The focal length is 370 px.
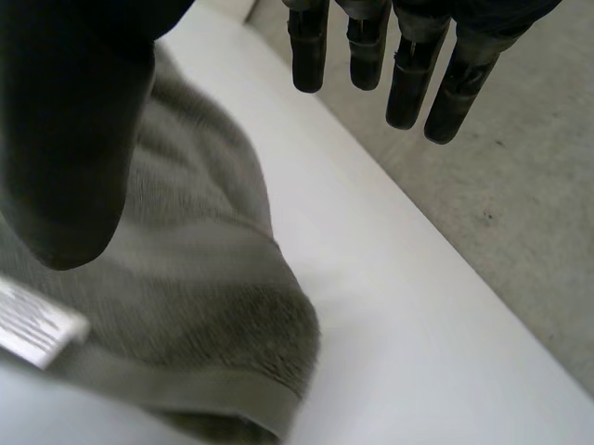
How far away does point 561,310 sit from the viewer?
1.717 ft

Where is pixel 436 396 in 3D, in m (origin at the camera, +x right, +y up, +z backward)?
(0.133, -0.165, -0.339)

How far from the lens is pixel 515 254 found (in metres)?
0.56

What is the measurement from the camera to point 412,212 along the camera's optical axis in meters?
0.64

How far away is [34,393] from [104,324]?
1.55 inches

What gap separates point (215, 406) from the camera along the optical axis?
0.536 ft

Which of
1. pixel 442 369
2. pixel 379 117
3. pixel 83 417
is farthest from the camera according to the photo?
pixel 379 117

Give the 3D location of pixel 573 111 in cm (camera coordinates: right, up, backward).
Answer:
(39.3, 15.2, -51.0)

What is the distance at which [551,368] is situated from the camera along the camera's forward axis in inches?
19.80

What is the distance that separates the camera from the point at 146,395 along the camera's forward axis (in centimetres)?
17.3

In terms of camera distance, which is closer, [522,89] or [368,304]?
[368,304]

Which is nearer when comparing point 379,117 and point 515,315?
point 515,315

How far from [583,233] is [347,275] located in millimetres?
364

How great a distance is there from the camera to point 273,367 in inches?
6.75

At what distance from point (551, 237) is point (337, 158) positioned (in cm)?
34.4

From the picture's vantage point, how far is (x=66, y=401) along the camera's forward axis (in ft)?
0.55

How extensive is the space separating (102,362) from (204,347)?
1.96 inches

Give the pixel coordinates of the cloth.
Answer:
(187, 279)
